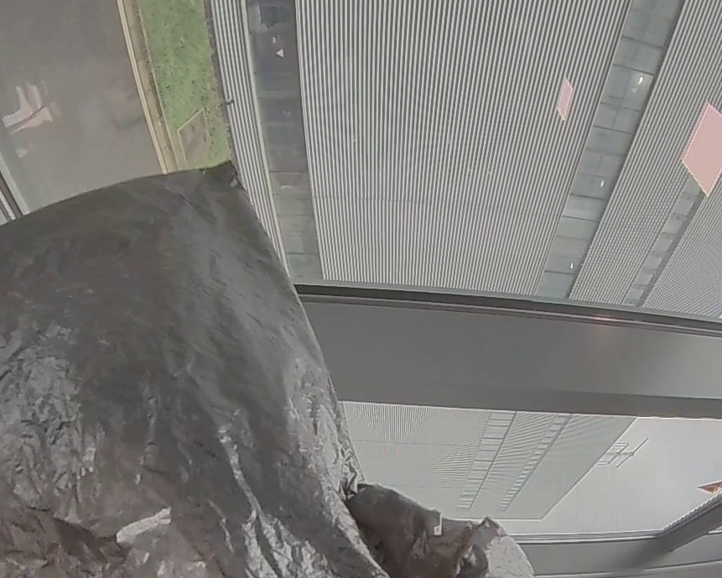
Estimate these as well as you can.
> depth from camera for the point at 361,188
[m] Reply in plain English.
The point at 361,188 lies at roughly 0.568 m from the camera.
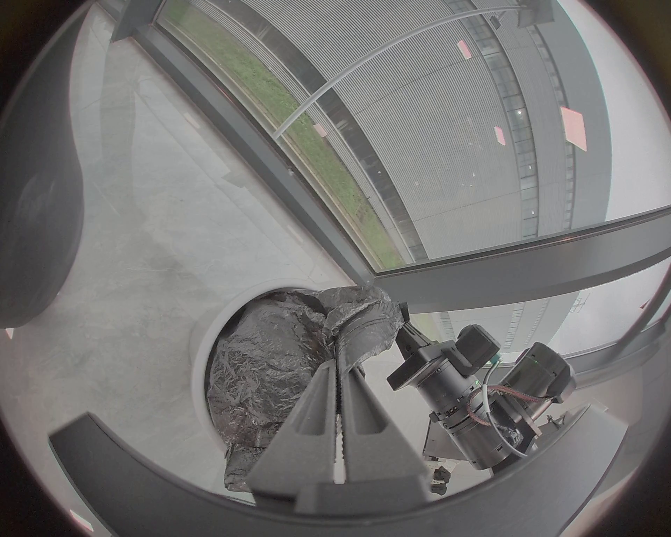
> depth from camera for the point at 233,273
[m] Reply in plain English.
The point at 233,273 lies at roughly 0.370 m from the camera.
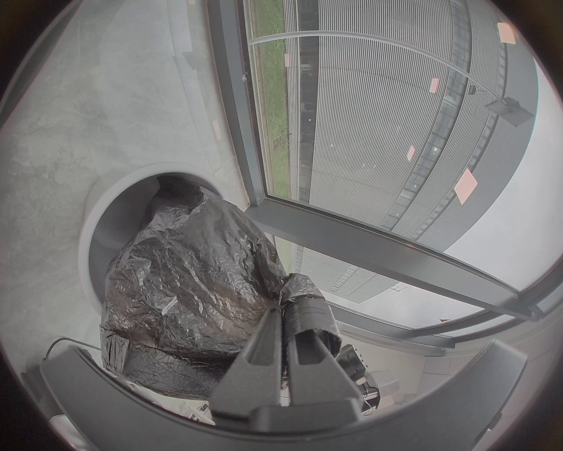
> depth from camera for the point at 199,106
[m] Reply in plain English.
The point at 199,106 lies at roughly 0.304 m from the camera.
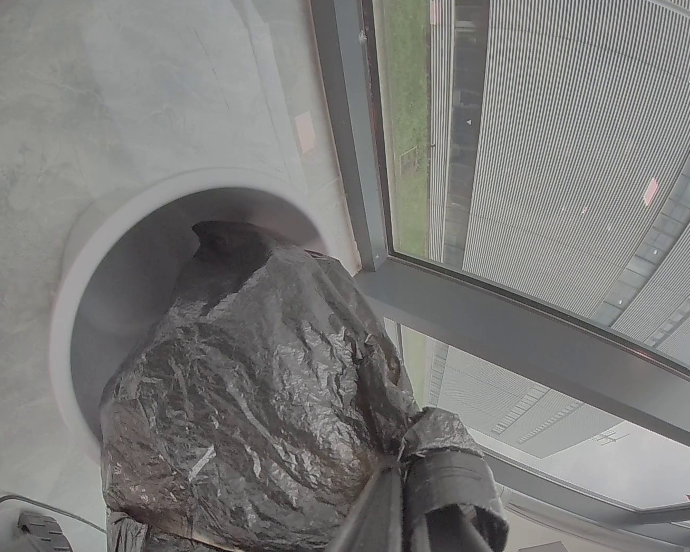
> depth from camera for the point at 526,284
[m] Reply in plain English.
The point at 526,284 lies at roughly 0.534 m from the camera.
